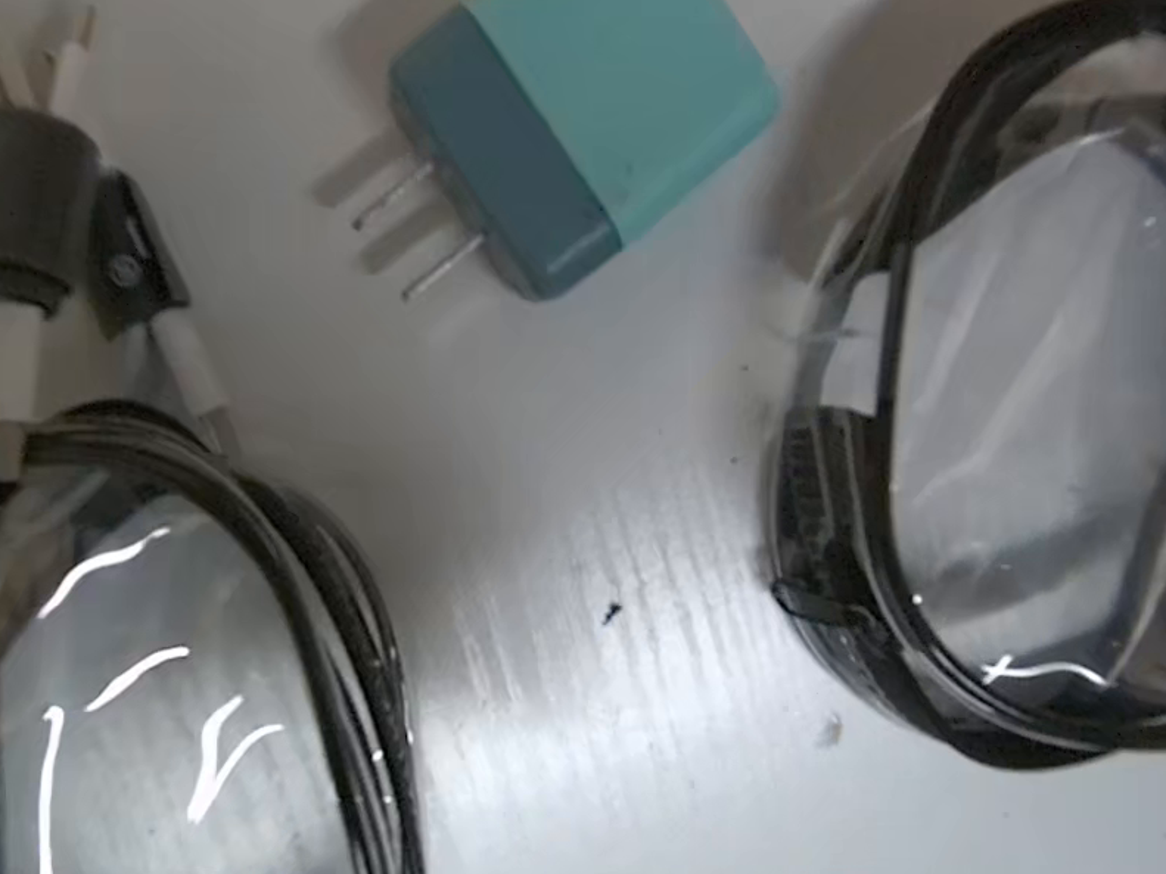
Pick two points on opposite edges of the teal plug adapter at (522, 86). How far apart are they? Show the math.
Physical size ~ 4.0 cm
Opposite edges: (460, 4), (639, 239)
Size in pixels = sqrt((639 - 460)**2 + (239 - 4)**2) = 295 px
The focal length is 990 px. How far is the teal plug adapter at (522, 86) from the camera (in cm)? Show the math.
Depth = focal length * physical size / size in pixels = 990 * 4.0 / 295 = 13.4 cm
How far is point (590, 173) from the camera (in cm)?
13.9
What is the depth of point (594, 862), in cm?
17.2
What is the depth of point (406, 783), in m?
0.155
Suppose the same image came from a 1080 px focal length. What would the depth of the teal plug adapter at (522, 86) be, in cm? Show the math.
Depth = focal length * physical size / size in pixels = 1080 * 4.0 / 295 = 14.6 cm
